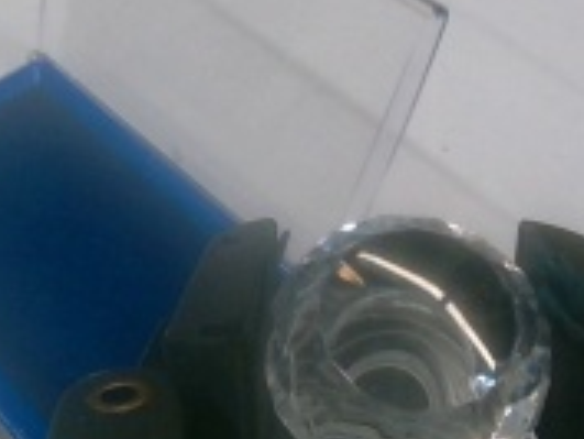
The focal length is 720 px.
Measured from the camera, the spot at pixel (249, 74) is 8 inches away.
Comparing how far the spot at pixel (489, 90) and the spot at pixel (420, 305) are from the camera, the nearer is the spot at pixel (420, 305).
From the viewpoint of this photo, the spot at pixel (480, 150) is 10 inches away.
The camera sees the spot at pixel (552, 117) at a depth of 10 inches.
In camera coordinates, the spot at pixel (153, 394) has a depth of 3 inches.
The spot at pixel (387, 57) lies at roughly 7 inches from the camera.
